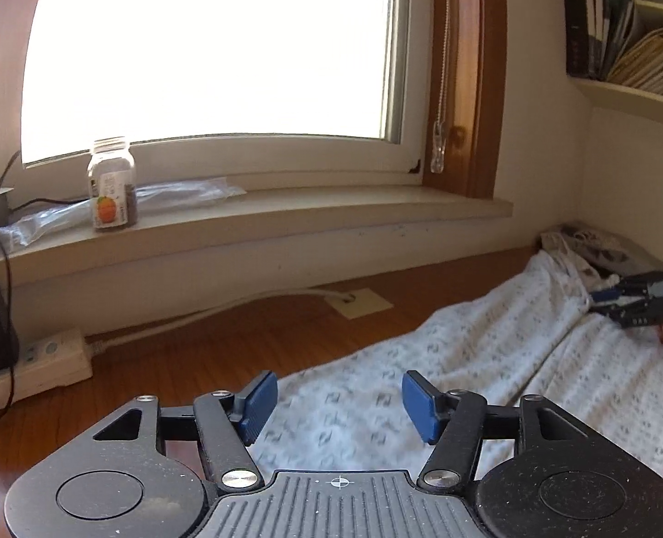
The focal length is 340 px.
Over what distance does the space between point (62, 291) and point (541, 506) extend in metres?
0.385

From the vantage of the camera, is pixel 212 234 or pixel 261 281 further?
pixel 261 281

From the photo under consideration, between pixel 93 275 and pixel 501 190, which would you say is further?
pixel 501 190

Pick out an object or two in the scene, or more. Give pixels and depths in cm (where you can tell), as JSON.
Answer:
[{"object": "white power strip", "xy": [34, 364]}, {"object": "wooden table", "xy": [223, 344], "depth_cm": 30.9}, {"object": "glass jar", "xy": [112, 185]}, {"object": "window sill", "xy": [287, 210]}, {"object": "pale grey garment", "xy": [494, 348], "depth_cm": 30.9}]

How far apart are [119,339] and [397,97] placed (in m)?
0.539

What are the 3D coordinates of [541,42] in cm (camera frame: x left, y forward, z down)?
(-45.2, 51.0, -50.9)

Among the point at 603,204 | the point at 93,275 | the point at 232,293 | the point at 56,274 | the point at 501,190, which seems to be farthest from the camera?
the point at 603,204

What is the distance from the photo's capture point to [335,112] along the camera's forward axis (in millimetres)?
500

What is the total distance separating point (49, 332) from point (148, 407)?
12.29 inches

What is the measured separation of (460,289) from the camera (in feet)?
1.486

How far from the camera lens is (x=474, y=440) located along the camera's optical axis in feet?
0.220

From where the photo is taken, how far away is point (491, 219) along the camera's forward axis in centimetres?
59.0

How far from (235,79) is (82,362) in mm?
393

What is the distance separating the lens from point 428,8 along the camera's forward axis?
0.463 m

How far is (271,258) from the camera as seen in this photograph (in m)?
0.389

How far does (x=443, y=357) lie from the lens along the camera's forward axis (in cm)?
29.4

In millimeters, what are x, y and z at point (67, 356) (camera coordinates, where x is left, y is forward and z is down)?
(227, 218, 70)

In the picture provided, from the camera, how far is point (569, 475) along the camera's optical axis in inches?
1.82
